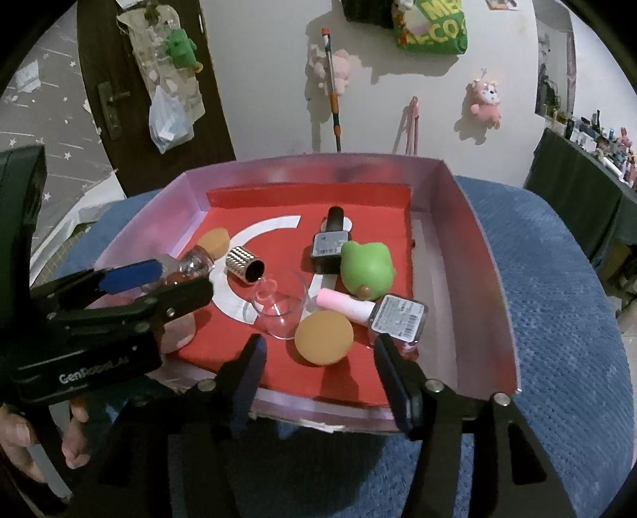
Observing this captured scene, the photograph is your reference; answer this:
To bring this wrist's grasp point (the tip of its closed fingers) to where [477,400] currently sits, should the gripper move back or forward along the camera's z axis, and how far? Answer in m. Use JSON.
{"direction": "back", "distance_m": 0.063}

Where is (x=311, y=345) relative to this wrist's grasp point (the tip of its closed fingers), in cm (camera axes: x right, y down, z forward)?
(-0.6, 0.7, 1.9)

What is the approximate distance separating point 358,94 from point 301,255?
3.773 feet

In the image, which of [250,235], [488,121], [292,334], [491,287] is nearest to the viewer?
[491,287]

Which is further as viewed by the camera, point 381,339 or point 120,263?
point 120,263

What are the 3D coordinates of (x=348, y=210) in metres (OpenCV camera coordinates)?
(0.032, -0.071, 0.257)

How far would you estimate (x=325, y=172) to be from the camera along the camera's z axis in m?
0.243

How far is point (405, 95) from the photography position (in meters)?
0.886

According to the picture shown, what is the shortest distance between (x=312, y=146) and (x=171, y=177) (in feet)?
2.535

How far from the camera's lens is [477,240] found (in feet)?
0.426

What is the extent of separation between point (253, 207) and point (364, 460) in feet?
0.931

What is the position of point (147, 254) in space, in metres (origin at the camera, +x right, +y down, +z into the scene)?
(-0.196, -0.025, 0.228)

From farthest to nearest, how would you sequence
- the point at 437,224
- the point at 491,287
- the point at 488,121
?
the point at 488,121 → the point at 437,224 → the point at 491,287

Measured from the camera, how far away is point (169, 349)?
15.6cm

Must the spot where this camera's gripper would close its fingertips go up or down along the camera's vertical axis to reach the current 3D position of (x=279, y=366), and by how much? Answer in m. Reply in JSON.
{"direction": "down", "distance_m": 0.025}

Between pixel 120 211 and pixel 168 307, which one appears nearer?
pixel 168 307

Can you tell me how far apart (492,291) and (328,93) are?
1159mm

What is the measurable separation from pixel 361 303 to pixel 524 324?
144mm

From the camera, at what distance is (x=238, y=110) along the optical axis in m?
1.121

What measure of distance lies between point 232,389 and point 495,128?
1405mm

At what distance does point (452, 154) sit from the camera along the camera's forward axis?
3.413 feet

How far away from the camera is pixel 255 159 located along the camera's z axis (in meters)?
0.245

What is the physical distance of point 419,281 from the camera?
19.1cm

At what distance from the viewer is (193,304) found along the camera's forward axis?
128 millimetres

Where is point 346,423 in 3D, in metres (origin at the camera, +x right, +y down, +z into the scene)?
(0.014, 0.075, 0.108)

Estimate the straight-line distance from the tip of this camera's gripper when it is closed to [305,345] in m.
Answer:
0.023

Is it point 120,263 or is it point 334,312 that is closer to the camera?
point 334,312
